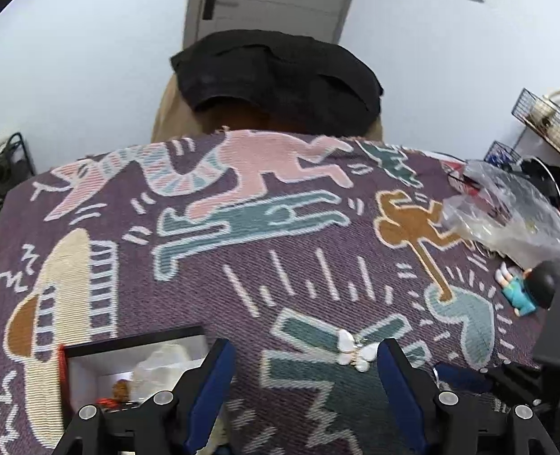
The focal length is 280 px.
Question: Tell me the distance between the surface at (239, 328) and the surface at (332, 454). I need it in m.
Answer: 0.124

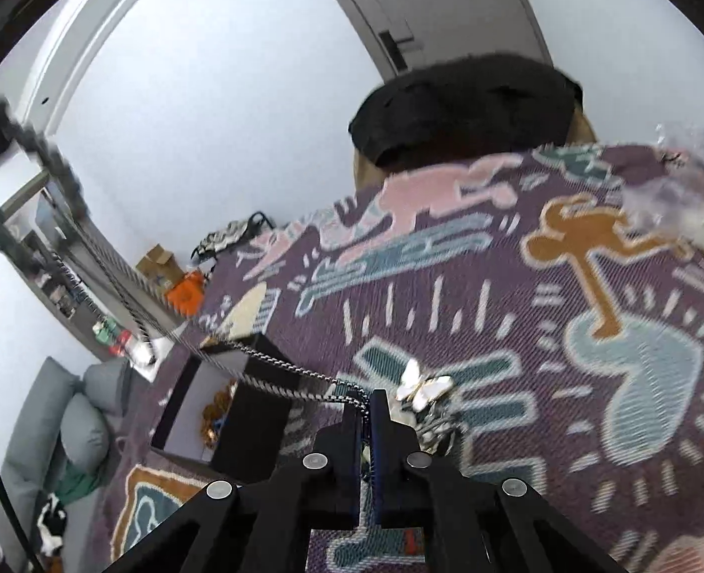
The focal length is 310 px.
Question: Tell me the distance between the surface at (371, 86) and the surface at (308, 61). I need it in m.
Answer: 0.356

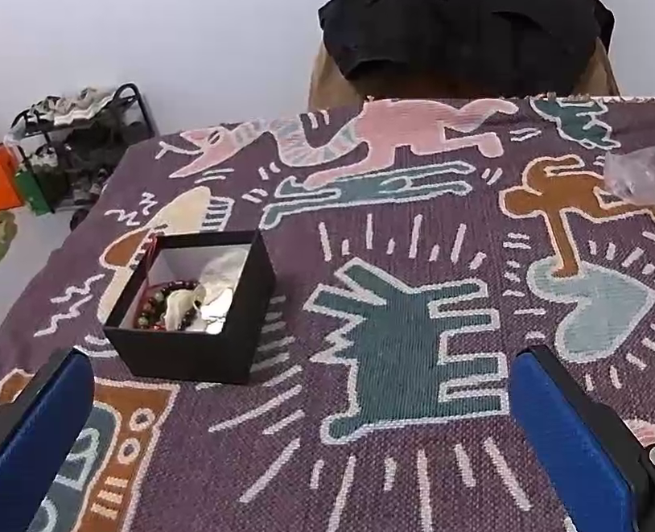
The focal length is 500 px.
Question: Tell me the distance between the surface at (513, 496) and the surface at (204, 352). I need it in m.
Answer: 0.228

